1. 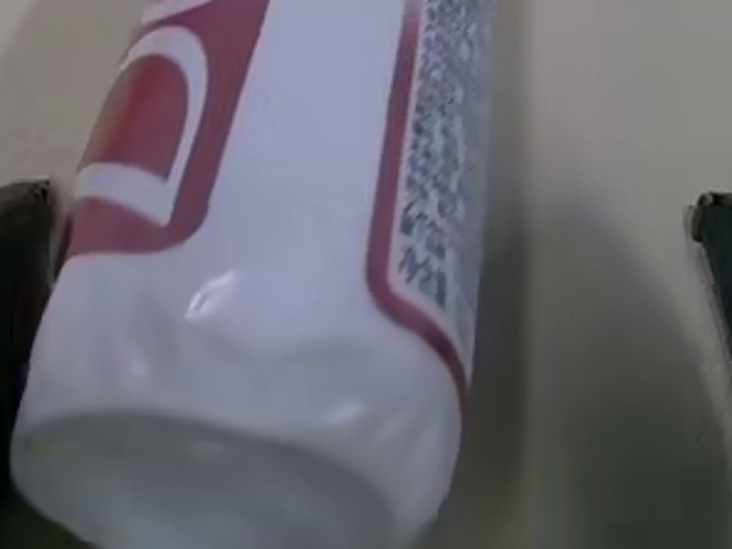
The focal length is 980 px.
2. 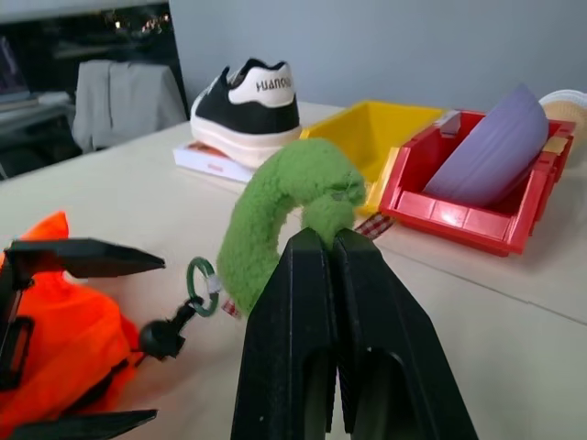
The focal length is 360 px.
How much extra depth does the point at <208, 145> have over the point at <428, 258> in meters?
Approximately 0.196 m

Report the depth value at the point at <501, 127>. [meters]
Approximately 0.302 m

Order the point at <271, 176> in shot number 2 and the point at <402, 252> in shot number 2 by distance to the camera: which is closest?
The point at <271, 176> in shot number 2

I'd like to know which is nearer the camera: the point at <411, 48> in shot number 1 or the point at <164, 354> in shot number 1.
The point at <164, 354> in shot number 1

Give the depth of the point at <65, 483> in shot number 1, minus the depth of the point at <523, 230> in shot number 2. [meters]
-0.204 m

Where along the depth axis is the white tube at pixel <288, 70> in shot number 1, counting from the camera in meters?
Approximately 0.084 m

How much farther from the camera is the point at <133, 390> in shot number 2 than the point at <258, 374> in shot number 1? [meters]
0.147 m

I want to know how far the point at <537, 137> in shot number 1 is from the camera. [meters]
Approximately 0.125 m

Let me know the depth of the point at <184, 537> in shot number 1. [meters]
Approximately 0.081 m

